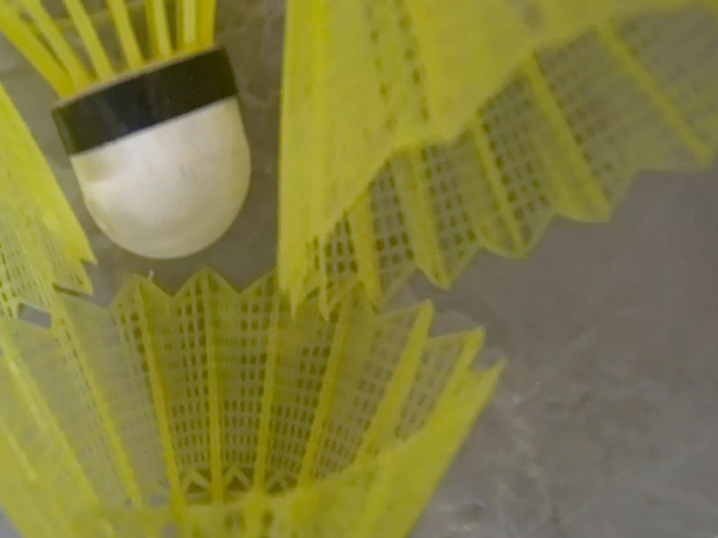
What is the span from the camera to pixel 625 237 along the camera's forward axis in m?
0.104

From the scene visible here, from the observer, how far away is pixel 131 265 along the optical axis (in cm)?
8.9

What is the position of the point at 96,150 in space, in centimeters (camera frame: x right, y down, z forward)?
(-3.6, -1.6, 7.2)

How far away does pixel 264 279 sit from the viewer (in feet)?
0.304

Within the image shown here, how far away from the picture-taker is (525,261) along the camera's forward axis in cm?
10.1

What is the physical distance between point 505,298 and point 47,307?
3.11 inches

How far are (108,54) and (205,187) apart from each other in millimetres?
24

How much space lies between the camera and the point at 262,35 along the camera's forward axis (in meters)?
0.094

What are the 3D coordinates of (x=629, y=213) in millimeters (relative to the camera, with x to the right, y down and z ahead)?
(41, -7, 104)

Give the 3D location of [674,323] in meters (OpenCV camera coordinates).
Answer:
(0.049, 0.009, 0.105)

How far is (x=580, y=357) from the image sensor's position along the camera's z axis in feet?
0.338

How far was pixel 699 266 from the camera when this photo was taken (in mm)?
105

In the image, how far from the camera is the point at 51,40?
75 millimetres

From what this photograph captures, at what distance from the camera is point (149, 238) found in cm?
7.6

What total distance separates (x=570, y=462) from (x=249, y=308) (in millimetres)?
61
